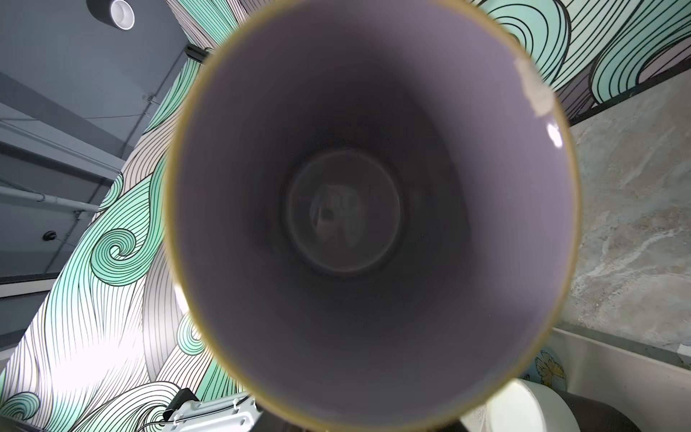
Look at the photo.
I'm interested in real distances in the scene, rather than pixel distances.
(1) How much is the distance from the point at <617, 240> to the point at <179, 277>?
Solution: 42.9 cm
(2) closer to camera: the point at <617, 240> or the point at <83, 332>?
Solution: the point at <617, 240>
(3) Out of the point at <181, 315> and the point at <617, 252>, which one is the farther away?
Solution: the point at <181, 315>
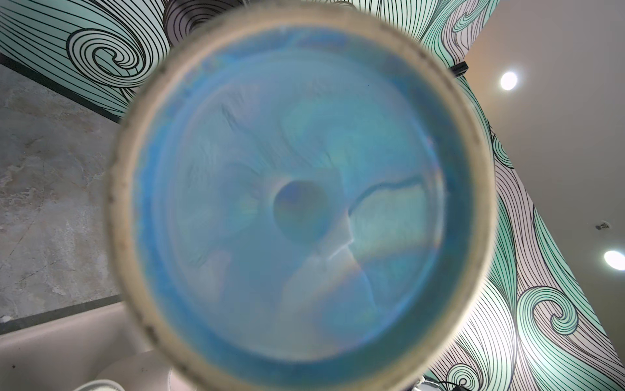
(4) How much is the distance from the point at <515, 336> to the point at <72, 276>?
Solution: 102.0 cm
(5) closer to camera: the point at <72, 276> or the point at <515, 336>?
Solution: the point at <72, 276>
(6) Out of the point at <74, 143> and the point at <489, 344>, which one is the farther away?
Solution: the point at <489, 344>
